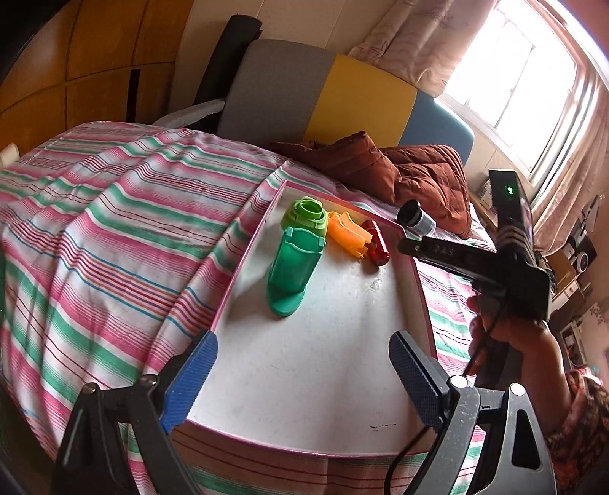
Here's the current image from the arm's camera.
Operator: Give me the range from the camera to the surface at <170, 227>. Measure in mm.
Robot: Around 231 mm
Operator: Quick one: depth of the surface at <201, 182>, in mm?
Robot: Around 302 mm
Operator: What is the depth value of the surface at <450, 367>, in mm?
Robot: Around 218 mm
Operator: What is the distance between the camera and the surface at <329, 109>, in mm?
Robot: Around 787 mm
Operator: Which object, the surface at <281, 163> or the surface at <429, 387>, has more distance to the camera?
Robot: The surface at <281, 163>
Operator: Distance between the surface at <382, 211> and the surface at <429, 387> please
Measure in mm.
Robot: Around 393 mm
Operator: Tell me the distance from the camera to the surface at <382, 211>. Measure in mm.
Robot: Around 418 mm
